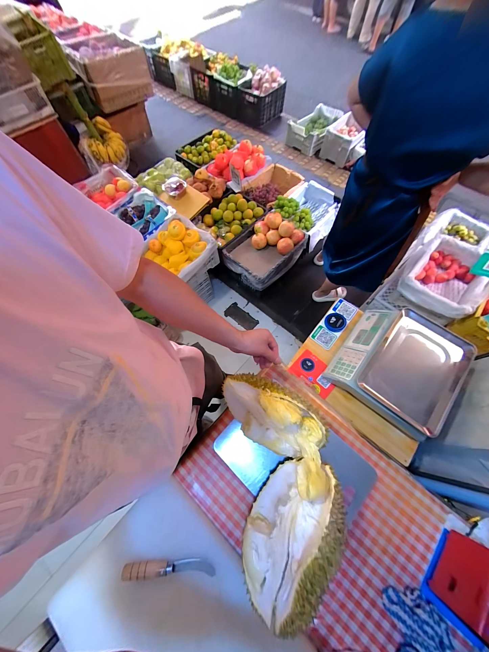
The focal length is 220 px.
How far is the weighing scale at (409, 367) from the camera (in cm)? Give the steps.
Opposite edges: (348, 335), (455, 399)
True size: about 40.6 cm
Size in pixels = sqrt((455 - 348)^2 + (399 - 335)^2) = 125 px
Depth = focal length * true size / size in pixels = 220 * 40.6 / 125 = 71.5 cm
